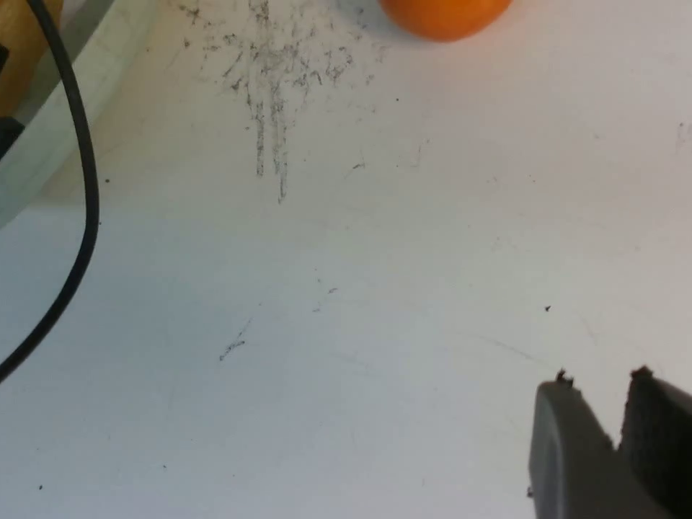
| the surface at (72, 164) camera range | 412 millimeters. |
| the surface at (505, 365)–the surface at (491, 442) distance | 36 millimeters. |
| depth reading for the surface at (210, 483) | 331 millimeters. |
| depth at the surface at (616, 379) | 293 millimeters. |
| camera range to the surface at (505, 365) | 308 millimeters. |
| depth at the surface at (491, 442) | 299 millimeters. |
